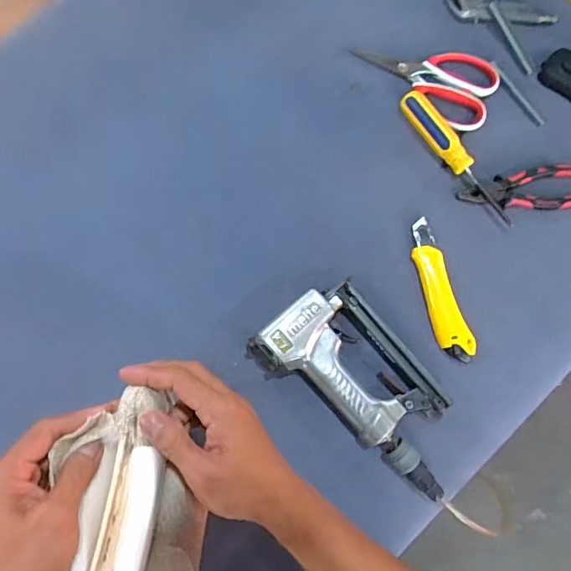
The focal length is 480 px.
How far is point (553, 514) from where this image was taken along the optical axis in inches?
50.53

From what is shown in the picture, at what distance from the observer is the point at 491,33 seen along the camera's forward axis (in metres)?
0.61

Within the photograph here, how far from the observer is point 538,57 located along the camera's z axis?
1.990 ft

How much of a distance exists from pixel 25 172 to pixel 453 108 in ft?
1.74

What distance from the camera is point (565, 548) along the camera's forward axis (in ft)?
4.18

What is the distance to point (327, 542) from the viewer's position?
0.33 meters

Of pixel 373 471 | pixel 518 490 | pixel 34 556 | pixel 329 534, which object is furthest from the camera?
pixel 518 490

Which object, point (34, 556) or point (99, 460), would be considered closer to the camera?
point (34, 556)

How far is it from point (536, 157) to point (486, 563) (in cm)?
113.9

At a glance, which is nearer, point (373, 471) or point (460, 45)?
point (373, 471)

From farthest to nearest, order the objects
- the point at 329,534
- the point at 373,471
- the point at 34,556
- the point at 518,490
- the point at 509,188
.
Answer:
the point at 518,490 > the point at 509,188 > the point at 373,471 > the point at 329,534 > the point at 34,556

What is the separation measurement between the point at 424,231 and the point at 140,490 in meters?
0.41

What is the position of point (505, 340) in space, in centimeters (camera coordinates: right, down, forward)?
(25.2, 6.3, 55.0)

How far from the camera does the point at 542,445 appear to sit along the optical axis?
132.3 cm

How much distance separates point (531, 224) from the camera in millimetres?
575

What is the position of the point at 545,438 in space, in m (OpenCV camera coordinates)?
(0.723, 0.425, 1.332)

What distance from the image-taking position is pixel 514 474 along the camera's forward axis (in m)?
1.34

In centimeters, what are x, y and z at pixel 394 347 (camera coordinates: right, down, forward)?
(11.8, 6.7, 51.9)

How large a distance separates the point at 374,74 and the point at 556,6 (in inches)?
10.53

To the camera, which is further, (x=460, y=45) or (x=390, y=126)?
(x=460, y=45)

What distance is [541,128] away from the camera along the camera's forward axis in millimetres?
589

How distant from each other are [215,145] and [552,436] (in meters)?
1.25

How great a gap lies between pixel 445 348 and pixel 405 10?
1.437 feet
